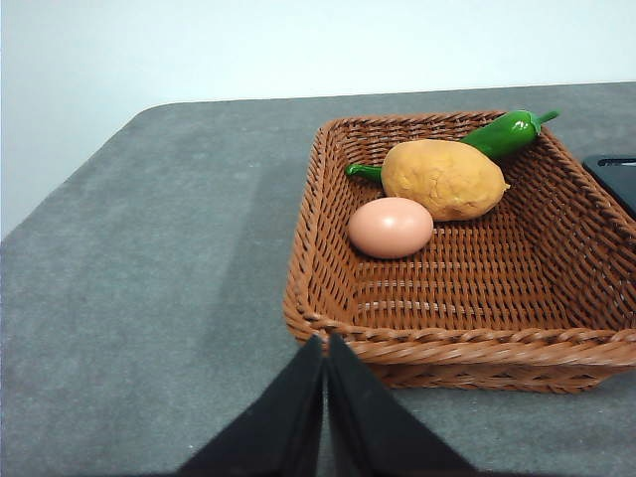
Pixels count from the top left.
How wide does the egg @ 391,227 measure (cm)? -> 5.9 centimetres
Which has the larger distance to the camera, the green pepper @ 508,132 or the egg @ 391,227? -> the green pepper
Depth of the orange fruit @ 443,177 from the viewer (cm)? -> 32.6 centimetres
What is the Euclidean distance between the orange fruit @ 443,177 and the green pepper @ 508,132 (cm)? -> 8.5 centimetres
